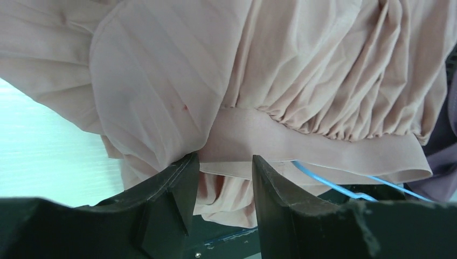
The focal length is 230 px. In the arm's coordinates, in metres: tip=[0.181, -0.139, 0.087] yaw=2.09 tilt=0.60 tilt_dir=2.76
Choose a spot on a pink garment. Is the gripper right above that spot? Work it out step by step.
Pink garment: at (288, 80)
Where the gripper would land: (217, 149)
Offset right in the image ≈ 0.051 m
Offset up in the image ≈ 0.040 m
Image right, in the arm's axes = (cos(yaw), sin(yaw)) = (cos(2.09), sin(2.09)) = (-0.496, 0.868)
Image up, in the arm's axes = (-sin(yaw), cos(yaw)) = (-0.868, -0.496)
Move = offset right × image right + offset up × image up = 0.051 × (-0.496, 0.868) + 0.040 × (-0.868, -0.496) = (-0.060, 0.024) m
Goal = tip + move = (0.181, -0.139) + (-0.060, 0.024) = (0.121, -0.115) m
Length of the move = √((-0.060)² + 0.024²) = 0.065 m
Lined up (within 0.02 m)? 0.065 ≥ 0.02, so no
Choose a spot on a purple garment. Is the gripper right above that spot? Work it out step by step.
Purple garment: at (437, 187)
Where the gripper would land: (217, 149)
Offset right in the image ≈ 0.287 m
Offset up in the image ≈ -0.126 m
Image right, in the arm's axes = (cos(yaw), sin(yaw)) = (cos(2.09), sin(2.09)) = (-0.496, 0.868)
Image up, in the arm's axes = (-sin(yaw), cos(yaw)) = (-0.868, -0.496)
Move = offset right × image right + offset up × image up = 0.287 × (-0.496, 0.868) + (-0.126) × (-0.868, -0.496) = (-0.033, 0.312) m
Goal = tip + move = (0.181, -0.139) + (-0.033, 0.312) = (0.148, 0.173) m
Length of the move = √((-0.033)² + 0.312²) = 0.314 m
Lined up (within 0.02 m)? 0.314 ≥ 0.02, so no
